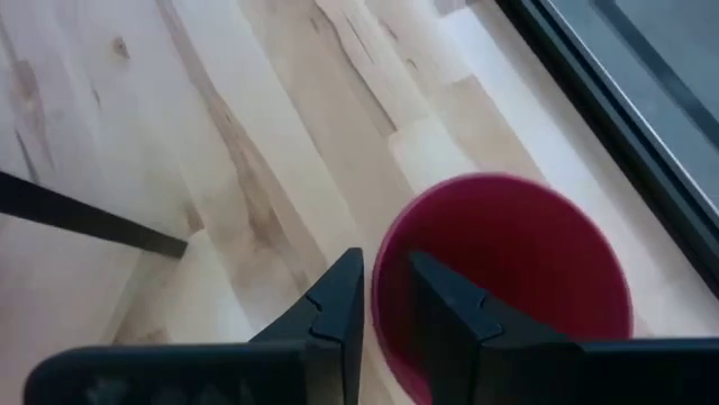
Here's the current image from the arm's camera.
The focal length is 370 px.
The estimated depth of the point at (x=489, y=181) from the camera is 120 millimeters.
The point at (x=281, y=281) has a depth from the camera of 227 millimeters.
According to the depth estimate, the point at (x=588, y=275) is 115 millimeters from the camera.
